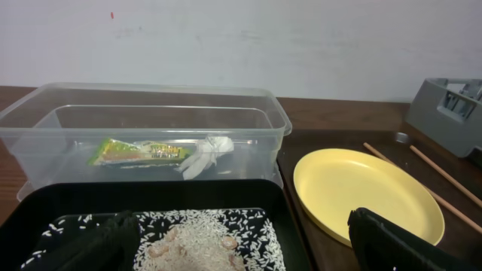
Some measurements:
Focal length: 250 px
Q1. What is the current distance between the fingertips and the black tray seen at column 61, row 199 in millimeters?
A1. 259 mm.

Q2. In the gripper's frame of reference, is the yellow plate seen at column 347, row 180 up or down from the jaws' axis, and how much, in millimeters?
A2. Down by 146 mm.

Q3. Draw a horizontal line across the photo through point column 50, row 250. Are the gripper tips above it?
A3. Yes.

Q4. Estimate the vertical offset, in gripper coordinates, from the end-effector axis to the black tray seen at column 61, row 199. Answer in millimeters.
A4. Down by 105 mm.

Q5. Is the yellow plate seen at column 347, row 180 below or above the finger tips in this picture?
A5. Above.

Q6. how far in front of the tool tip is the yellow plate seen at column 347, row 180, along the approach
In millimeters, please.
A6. 225 mm.

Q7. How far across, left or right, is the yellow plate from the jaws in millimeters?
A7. Right by 155 mm.

